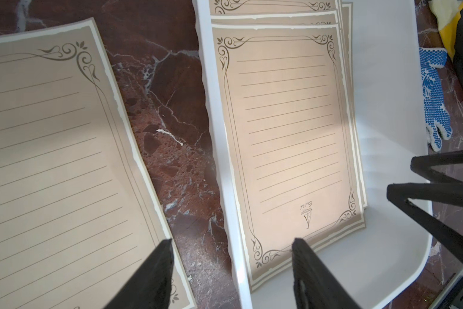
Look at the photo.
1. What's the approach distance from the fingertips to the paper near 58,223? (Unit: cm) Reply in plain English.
Roughly 4.9 cm.
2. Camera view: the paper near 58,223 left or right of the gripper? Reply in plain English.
Left, I think.
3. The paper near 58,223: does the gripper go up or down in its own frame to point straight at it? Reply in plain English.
Move the gripper down.
